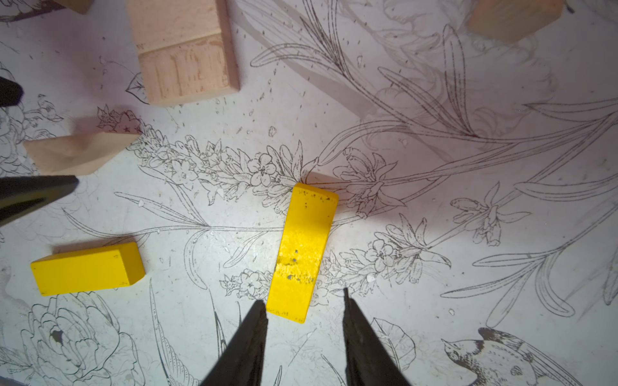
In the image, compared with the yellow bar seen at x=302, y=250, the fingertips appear lower.
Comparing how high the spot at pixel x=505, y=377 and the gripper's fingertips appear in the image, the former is lower.
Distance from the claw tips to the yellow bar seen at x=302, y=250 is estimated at 5 centimetres.
